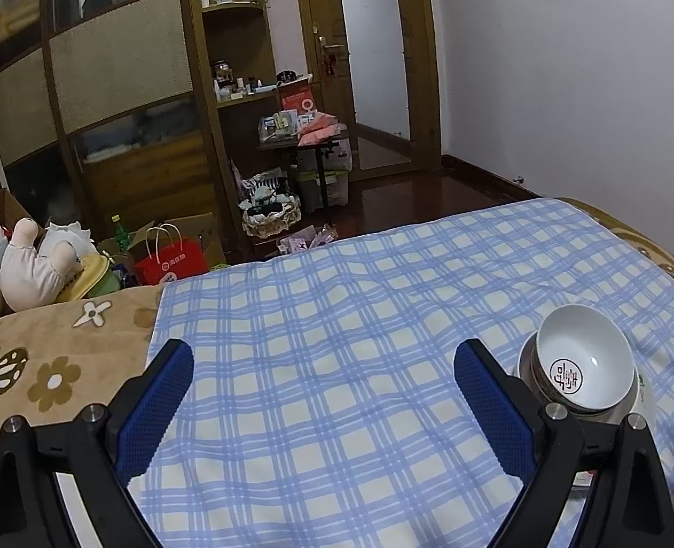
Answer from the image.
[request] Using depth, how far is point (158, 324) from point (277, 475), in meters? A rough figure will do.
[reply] 0.3 m
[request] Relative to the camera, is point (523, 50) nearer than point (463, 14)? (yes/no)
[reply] yes
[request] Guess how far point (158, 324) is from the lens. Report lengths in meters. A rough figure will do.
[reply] 0.5 m
